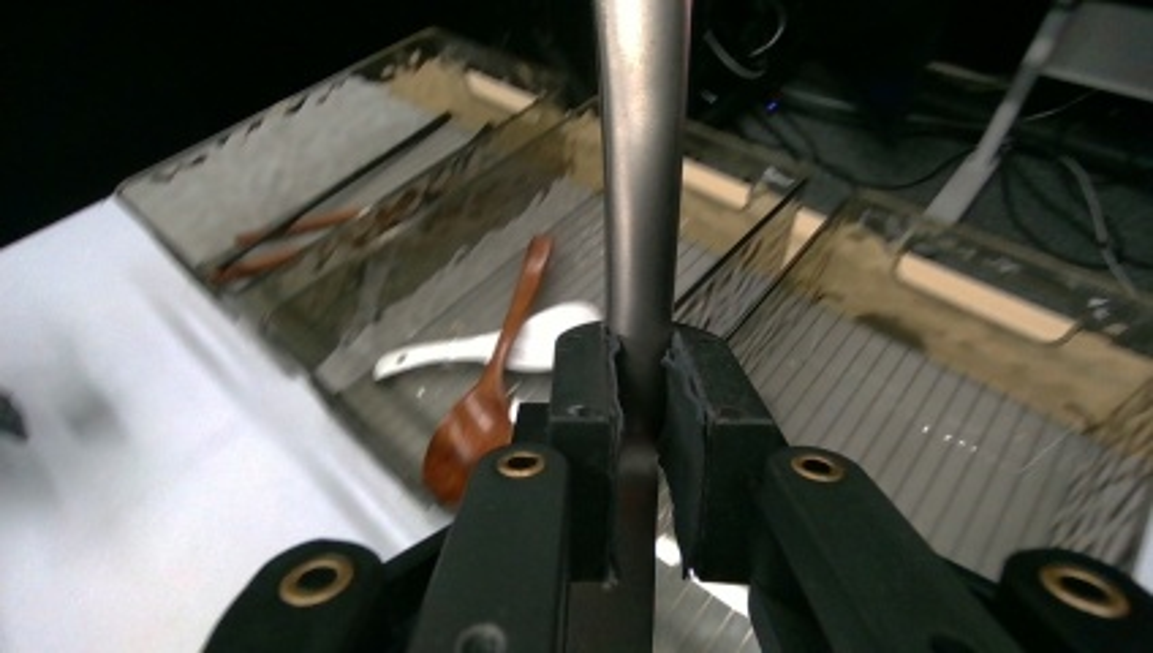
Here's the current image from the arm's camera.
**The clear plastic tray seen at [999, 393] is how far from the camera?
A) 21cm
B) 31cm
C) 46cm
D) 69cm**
B

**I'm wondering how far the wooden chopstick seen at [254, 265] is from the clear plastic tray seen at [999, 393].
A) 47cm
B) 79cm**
A

